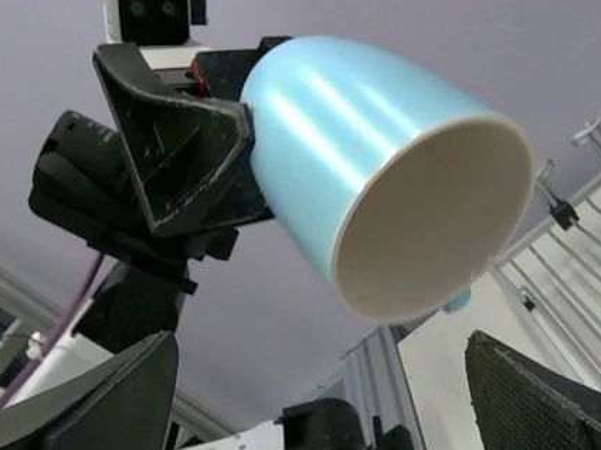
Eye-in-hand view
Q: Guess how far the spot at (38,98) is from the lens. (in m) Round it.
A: 0.64
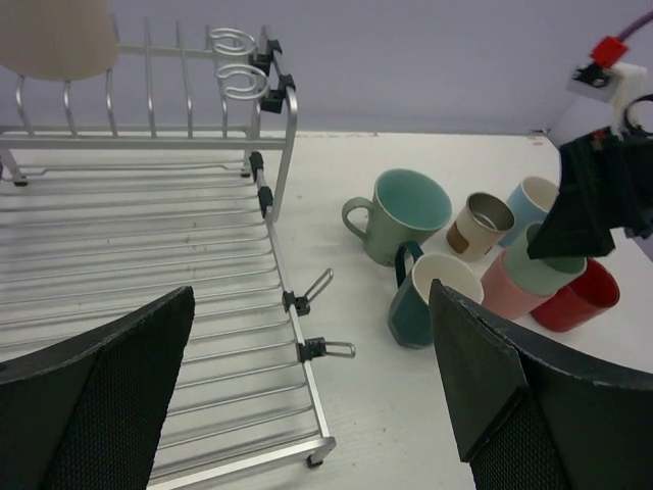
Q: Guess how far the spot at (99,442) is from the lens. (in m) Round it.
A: 0.10
